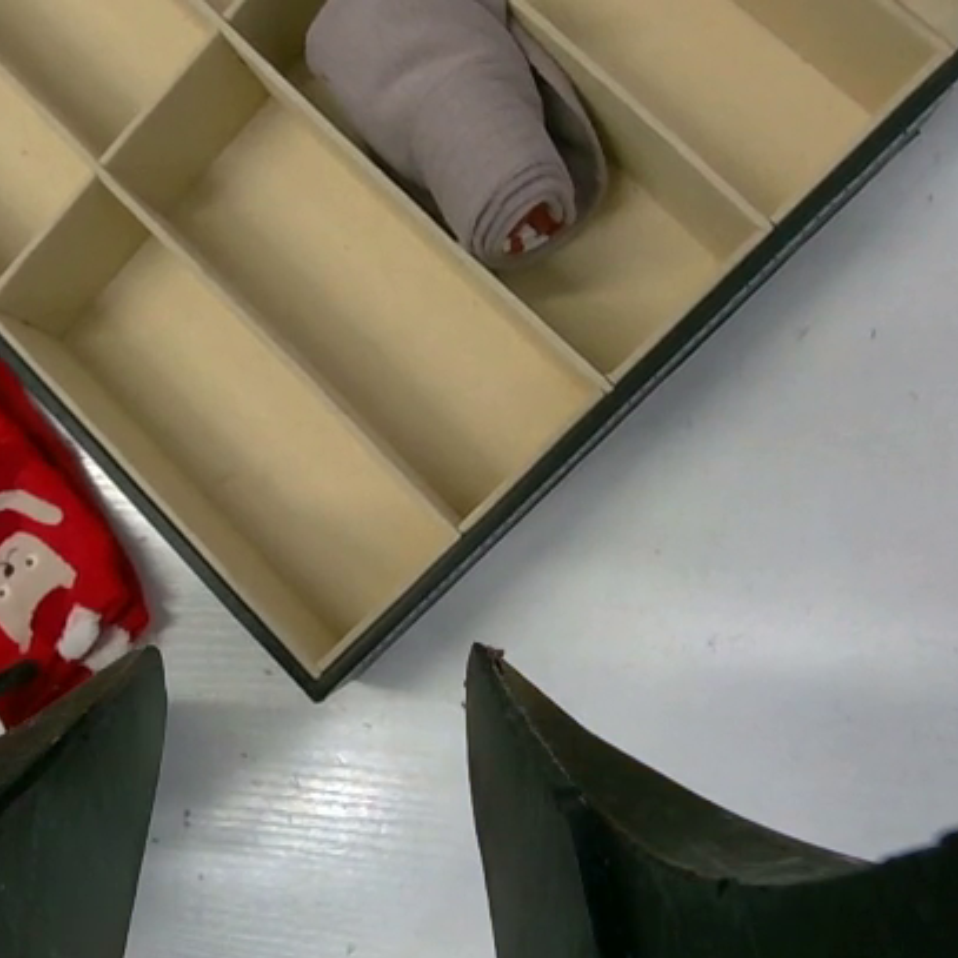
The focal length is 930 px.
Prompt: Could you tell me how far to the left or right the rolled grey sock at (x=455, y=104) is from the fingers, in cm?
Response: right: 3.5 cm

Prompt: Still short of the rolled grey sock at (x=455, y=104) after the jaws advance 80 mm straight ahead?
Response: yes

